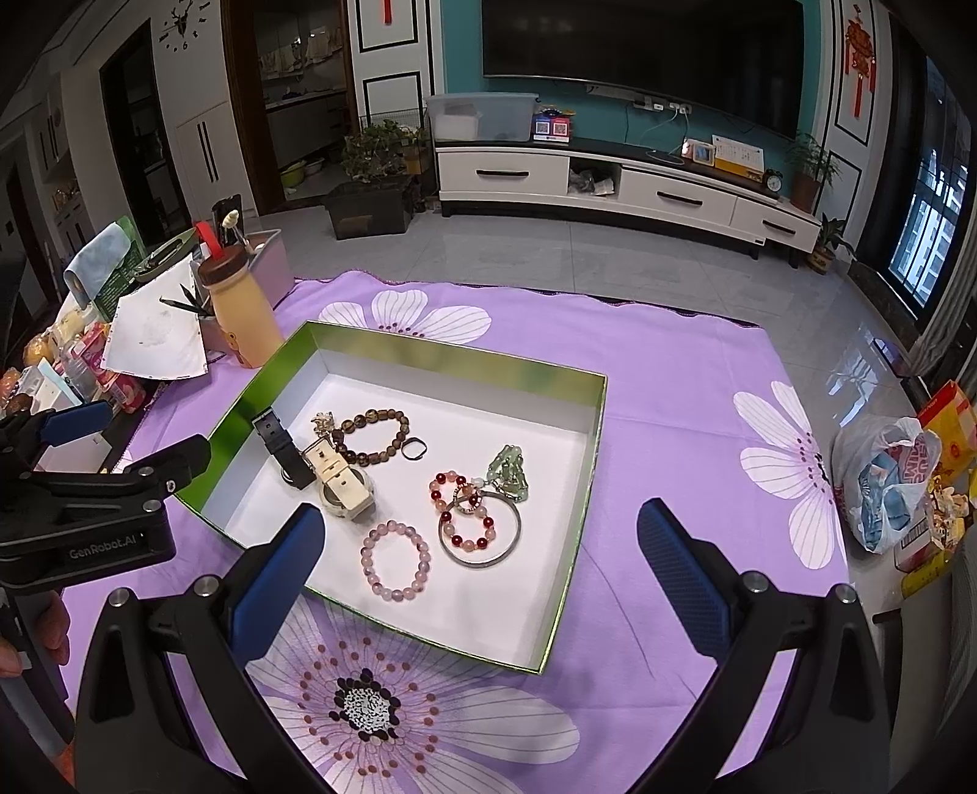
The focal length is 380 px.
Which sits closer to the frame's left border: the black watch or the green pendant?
The black watch.
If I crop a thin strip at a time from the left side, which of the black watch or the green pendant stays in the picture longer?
The green pendant.
